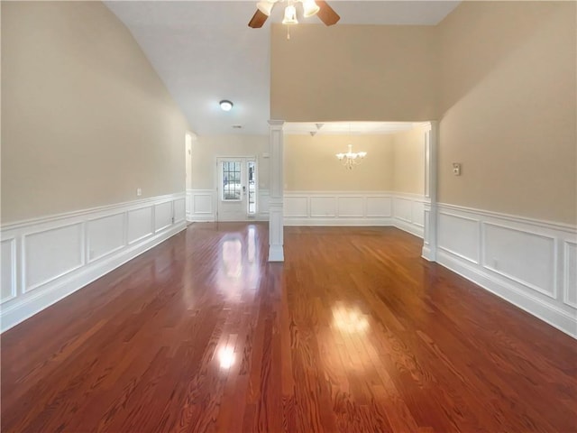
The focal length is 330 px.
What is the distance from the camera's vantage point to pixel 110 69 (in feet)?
15.3

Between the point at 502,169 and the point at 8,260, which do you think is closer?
the point at 8,260

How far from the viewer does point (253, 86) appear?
7176 millimetres

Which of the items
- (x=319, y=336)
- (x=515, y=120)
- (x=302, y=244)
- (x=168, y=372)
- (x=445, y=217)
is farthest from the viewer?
(x=302, y=244)

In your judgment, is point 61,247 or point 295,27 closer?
point 61,247

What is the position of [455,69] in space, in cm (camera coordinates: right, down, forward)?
(232, -205, 461)

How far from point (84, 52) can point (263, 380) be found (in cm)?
422

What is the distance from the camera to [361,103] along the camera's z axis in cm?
521

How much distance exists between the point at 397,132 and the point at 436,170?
4.09 metres

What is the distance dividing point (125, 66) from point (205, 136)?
4.92 metres

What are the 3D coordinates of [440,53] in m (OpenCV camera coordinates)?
(2.30, -2.46, 5.02)

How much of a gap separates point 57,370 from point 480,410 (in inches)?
105

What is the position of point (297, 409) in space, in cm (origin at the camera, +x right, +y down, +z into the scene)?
(5, 108, 186)

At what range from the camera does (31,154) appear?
123 inches

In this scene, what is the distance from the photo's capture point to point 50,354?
2461 mm

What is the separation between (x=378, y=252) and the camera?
6121 millimetres

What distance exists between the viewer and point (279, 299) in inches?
142

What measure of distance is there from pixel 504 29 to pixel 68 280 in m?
5.53

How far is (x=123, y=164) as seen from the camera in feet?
16.8

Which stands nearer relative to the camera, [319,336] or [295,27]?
[319,336]

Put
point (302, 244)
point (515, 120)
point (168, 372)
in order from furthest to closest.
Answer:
point (302, 244)
point (515, 120)
point (168, 372)

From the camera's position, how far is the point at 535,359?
2.39 metres

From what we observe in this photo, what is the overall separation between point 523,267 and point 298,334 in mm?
2441
